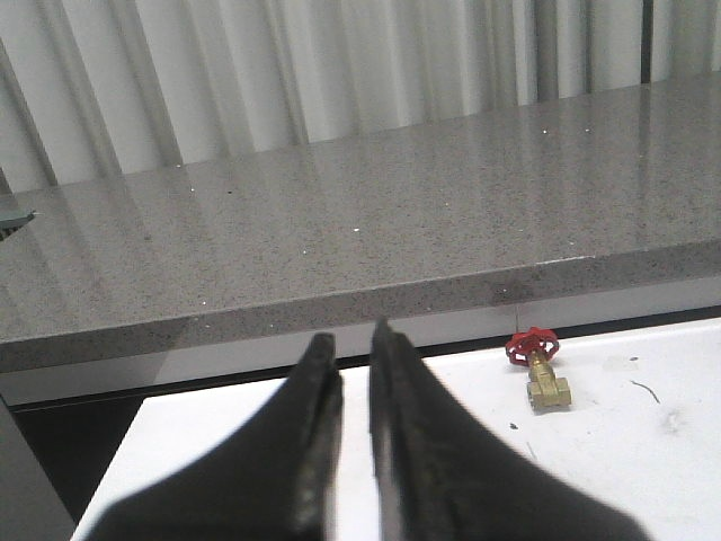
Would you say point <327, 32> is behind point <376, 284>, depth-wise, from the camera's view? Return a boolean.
True

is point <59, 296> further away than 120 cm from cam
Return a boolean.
False

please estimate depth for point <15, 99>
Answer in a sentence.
Seen from the camera, point <15, 99> lies at a depth of 114.4 cm.

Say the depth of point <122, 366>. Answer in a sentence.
Seen from the camera, point <122, 366> lies at a depth of 62.2 cm.

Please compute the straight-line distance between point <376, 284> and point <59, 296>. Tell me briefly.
distance from point <376, 284> to point <59, 296> is roughly 41.0 cm

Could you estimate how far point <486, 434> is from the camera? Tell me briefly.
The camera is separated from point <486, 434> by 8.1 cm.

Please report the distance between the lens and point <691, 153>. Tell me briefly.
The camera is separated from point <691, 153> by 72.8 cm.

